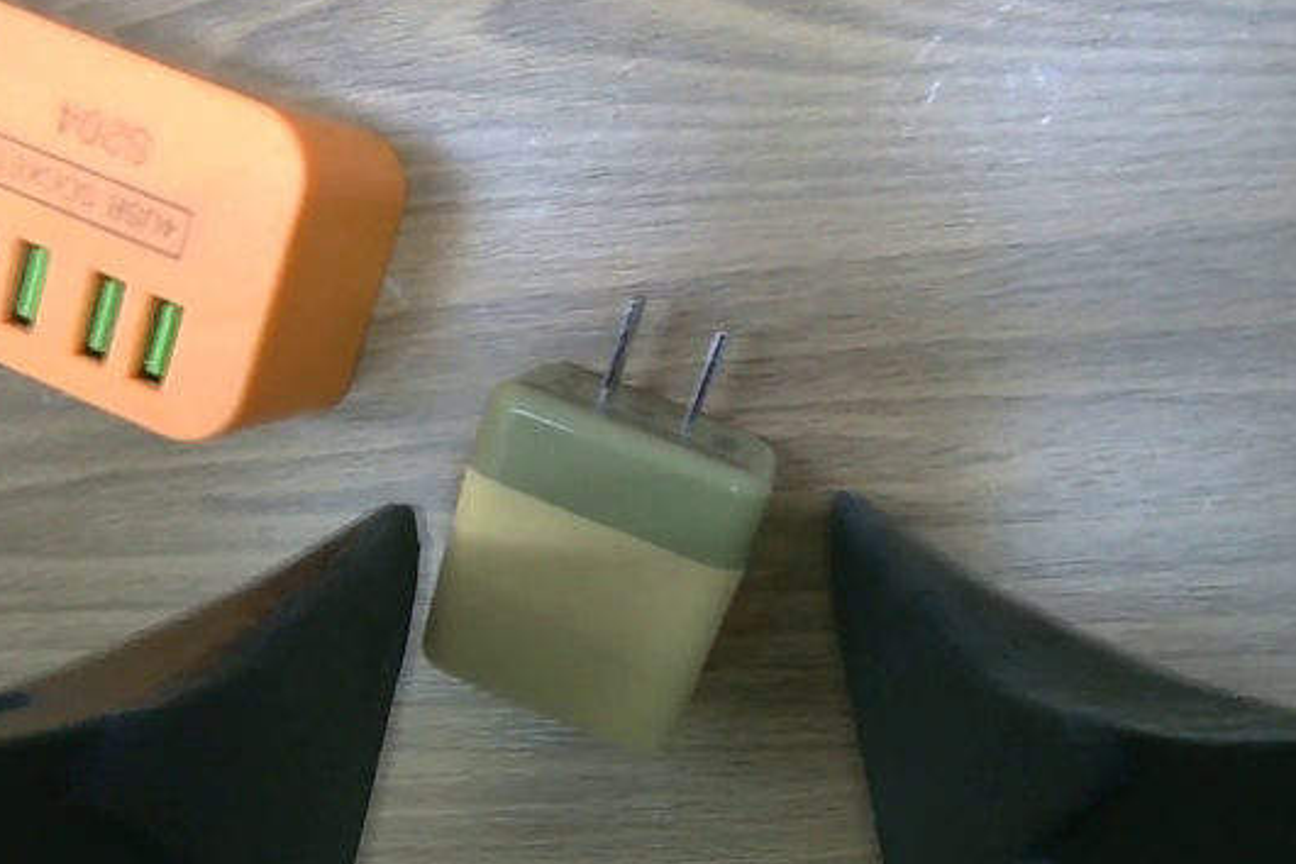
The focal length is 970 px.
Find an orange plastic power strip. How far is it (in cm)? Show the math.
Pixel: (159, 242)
Opposite edges: (34, 377), (148, 63)
Apparent span = √((148 − 34)² + (377 − 63)²) = 334 px
Real span ≈ 4.8 cm
Depth = focal length × real span / apparent span = 970 × 4.8 / 334 = 13.9 cm
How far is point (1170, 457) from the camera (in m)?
0.14
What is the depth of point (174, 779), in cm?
7.5
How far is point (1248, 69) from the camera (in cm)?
13.1
